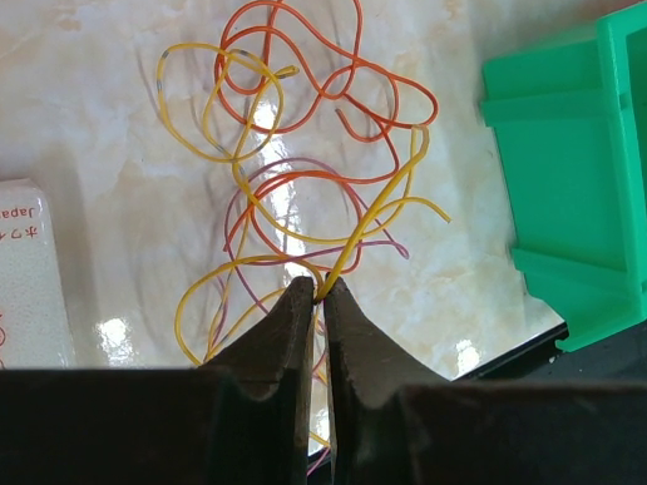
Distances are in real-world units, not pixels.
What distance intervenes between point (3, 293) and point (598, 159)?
0.242 m

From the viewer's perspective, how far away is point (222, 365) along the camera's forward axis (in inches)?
3.21

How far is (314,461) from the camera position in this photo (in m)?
0.257

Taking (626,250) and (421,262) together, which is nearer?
(626,250)

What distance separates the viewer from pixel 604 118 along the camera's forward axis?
8.23 inches

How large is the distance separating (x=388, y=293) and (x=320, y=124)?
95 millimetres

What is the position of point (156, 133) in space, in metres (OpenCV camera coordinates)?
(-0.067, -0.044, 0.193)

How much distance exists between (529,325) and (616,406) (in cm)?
30.9

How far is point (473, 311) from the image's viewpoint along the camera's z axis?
0.291 metres

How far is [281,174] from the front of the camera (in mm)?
221

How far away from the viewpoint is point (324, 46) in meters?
0.221

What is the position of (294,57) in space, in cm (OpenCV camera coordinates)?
(-1.3, -8.3, 21.5)

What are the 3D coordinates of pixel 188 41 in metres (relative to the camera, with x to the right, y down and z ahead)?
(-0.054, -0.081, 0.193)

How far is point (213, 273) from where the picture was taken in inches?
8.38

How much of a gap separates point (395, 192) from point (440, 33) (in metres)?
0.086

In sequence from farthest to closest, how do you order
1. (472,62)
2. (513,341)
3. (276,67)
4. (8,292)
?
(513,341) > (472,62) > (276,67) > (8,292)

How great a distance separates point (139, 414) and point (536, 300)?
1.055ft

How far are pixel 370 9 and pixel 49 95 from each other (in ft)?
0.480

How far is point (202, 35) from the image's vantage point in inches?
7.69

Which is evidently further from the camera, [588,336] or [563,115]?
[588,336]

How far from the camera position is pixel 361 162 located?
0.240 m

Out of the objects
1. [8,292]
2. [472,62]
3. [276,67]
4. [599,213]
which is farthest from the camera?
[472,62]
